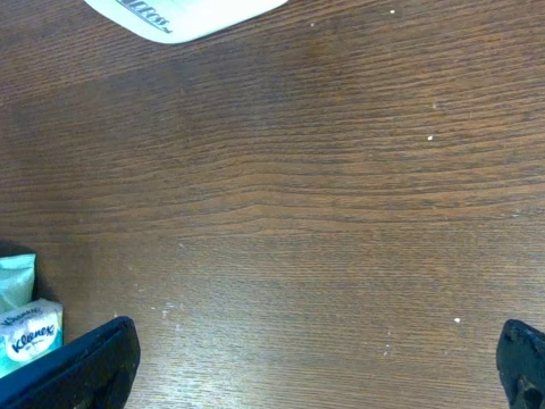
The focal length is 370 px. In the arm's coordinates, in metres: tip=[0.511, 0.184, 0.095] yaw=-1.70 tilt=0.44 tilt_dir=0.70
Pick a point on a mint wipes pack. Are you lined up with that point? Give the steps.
Mint wipes pack: at (17, 336)
Going straight down, the gripper lands at: (380, 248)
Error right in the image ~ -0.232 m
Error up in the image ~ -0.075 m
Image right, in the arm's axes = (cos(yaw), sin(yaw)) = (cos(-1.70), sin(-1.70)) = (-0.129, -0.992)
Image up, in the arm's axes = (-sin(yaw), cos(yaw)) = (0.992, -0.129)
Move = error right * image right + error up * image up = -0.232 * (-0.129, -0.992) + (-0.075) * (0.992, -0.129) = (-0.044, 0.240) m
New position = tip + move = (0.511, 0.184) + (-0.044, 0.240) = (0.467, 0.424) m
Distance to move = sqrt((-0.044)**2 + 0.240**2) = 0.244 m
Lined up (within 0.02 m)? 0.244 >= 0.02, so no
